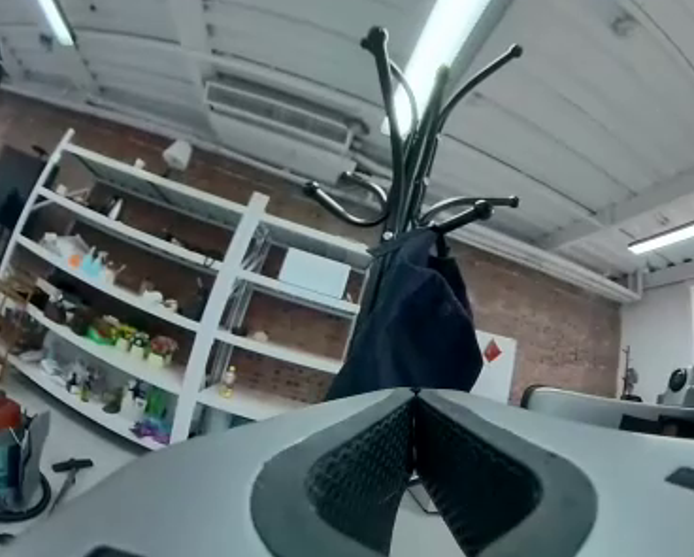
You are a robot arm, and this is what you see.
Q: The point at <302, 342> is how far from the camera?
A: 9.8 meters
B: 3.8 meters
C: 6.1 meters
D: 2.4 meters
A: D: 2.4 meters
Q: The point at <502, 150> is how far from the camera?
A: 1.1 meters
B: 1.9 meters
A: B: 1.9 meters
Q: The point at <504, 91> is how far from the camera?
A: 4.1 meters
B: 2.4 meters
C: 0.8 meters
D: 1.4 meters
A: D: 1.4 meters
